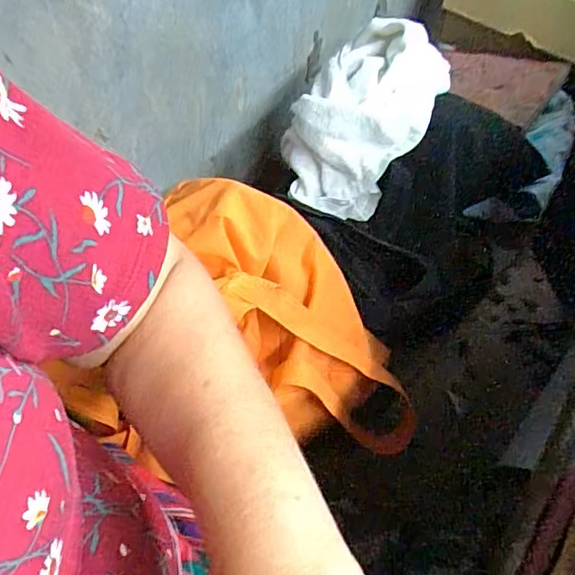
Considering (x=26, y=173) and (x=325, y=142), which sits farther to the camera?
(x=325, y=142)

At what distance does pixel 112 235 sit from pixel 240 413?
0.098 metres

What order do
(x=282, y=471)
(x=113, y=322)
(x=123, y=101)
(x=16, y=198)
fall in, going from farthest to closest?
1. (x=123, y=101)
2. (x=113, y=322)
3. (x=282, y=471)
4. (x=16, y=198)

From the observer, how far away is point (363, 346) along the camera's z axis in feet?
1.576

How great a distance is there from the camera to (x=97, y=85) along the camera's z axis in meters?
0.489

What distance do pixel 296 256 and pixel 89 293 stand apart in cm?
24.7

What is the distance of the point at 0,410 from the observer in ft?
0.621

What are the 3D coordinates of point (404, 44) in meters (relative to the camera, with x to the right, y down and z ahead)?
(0.127, -0.264, 0.570)

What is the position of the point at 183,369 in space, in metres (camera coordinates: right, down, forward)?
(-0.050, 0.039, 0.252)

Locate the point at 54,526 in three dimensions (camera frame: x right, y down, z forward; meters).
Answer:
(-0.089, 0.091, 0.200)

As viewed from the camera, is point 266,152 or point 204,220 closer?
point 204,220

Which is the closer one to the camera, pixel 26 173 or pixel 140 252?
pixel 26 173

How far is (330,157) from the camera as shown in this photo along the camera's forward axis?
589 millimetres

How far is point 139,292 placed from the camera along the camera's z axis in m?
0.251

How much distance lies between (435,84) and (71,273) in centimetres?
58.9

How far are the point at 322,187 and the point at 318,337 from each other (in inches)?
8.71

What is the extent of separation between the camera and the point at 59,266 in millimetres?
208

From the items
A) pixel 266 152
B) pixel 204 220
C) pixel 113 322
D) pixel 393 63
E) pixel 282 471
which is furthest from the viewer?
pixel 266 152

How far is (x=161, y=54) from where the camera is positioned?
513 millimetres

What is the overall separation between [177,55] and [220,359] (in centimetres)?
40.6

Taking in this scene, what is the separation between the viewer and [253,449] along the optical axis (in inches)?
8.82

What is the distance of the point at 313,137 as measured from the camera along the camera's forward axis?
589 millimetres

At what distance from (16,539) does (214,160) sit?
0.550 metres
